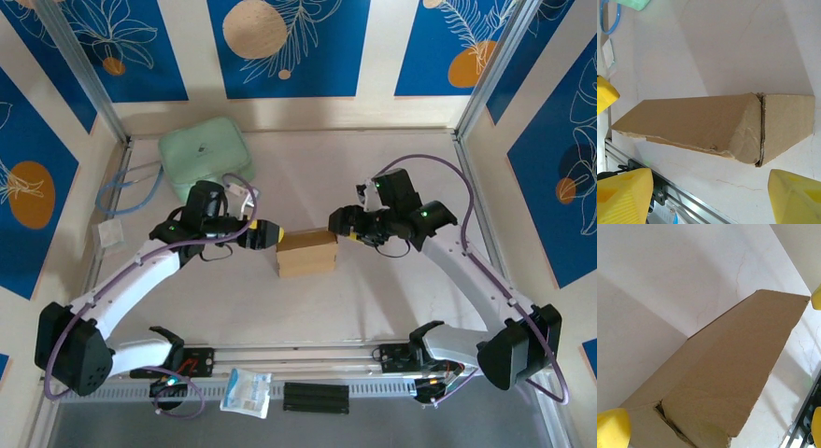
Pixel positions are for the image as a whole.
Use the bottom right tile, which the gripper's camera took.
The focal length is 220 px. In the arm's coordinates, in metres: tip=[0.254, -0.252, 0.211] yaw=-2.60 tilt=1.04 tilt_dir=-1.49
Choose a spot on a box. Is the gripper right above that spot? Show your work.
Box: pixel (728, 382)
Going straight down, the gripper lands at: (689, 423)
Gap right in the picture ≈ 0.019 m
Gap up in the picture ≈ 0.021 m
Picture right, in the arm's axes = (cos(yaw), sin(yaw)) = (cos(-2.60), sin(-2.60)) = (-0.857, -0.516)
Picture up, in the arm's axes = (-sin(yaw), cos(yaw)) = (0.516, -0.857)
Move = gap right × picture right + gap up × picture up = 0.019 × (-0.857, -0.516) + 0.021 × (0.516, -0.857) = (-0.005, -0.028) m
New position = tip + move = (0.254, -0.252) + (-0.005, -0.028) = (0.249, -0.280) m
Distance to move = √((-0.005)² + (-0.028)²) = 0.028 m
Lined up (within 0.02 m)? 0.028 ≥ 0.02, so no
